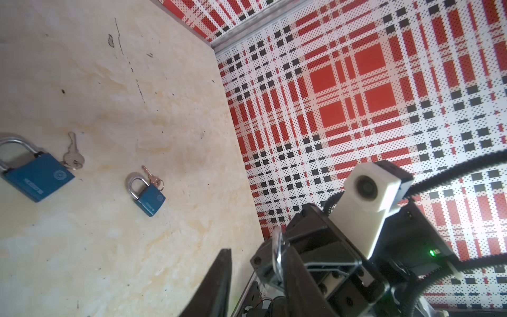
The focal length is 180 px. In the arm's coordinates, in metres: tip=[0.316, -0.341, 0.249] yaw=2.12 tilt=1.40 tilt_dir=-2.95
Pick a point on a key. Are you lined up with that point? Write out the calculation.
Key: at (73, 159)
Going straight down, the gripper lands at: (39, 291)
Gap right in the picture ≈ -0.045 m (measured in the arm's xy plane; from this camera angle, the point appears right of the landing spot)
Gap up in the picture ≈ 0.121 m
Picture right, in the arm's axes = (cos(yaw), sin(yaw)) = (cos(2.12), sin(2.12)) = (-0.522, 0.853)
Picture up, in the arm's axes = (-sin(yaw), cos(yaw)) = (-0.853, -0.522)
Move = gap right * picture right + gap up * picture up = -0.045 * (-0.522, 0.853) + 0.121 * (-0.853, -0.522) = (-0.080, -0.102) m
Goal = tip + move = (0.316, -0.341) + (-0.080, -0.102) = (0.236, -0.443) m
Distance to move = sqrt((-0.080)^2 + (-0.102)^2) = 0.130 m
Lined up (within 0.02 m)? 0.130 >= 0.02, so no
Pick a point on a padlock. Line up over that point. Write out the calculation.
Padlock: at (150, 199)
Going straight down, the gripper lands at: (39, 291)
Gap right in the picture ≈ 0.060 m
Gap up in the picture ≈ 0.117 m
Picture right, in the arm's axes = (cos(yaw), sin(yaw)) = (cos(2.12), sin(2.12)) = (-0.522, 0.853)
Picture up, in the arm's axes = (-sin(yaw), cos(yaw)) = (-0.853, -0.522)
Move = gap right * picture right + gap up * picture up = 0.060 * (-0.522, 0.853) + 0.117 * (-0.853, -0.522) = (-0.131, -0.010) m
Goal = tip + move = (0.316, -0.341) + (-0.131, -0.010) = (0.185, -0.351) m
Distance to move = sqrt((-0.131)^2 + (-0.010)^2) = 0.131 m
Already lined up (within 0.02 m)? 0.131 >= 0.02, so no
